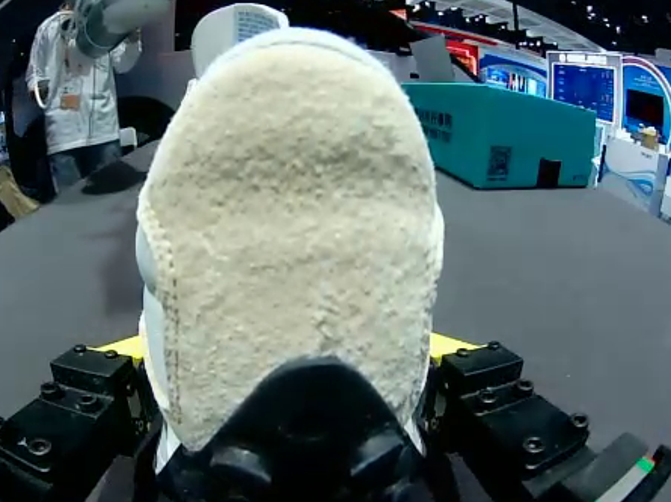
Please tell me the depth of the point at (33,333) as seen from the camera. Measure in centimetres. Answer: Roughly 12.3 centimetres
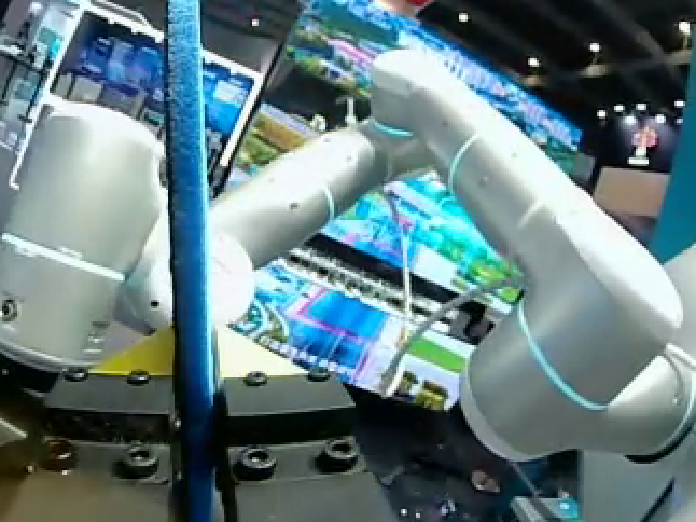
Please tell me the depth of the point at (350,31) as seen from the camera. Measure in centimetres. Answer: Roughly 207.6 centimetres
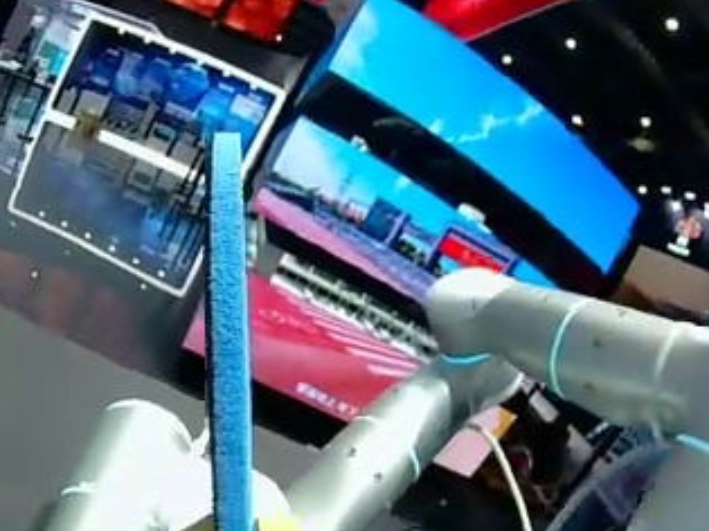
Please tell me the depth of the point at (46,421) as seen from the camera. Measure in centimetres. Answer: Roughly 53.4 centimetres
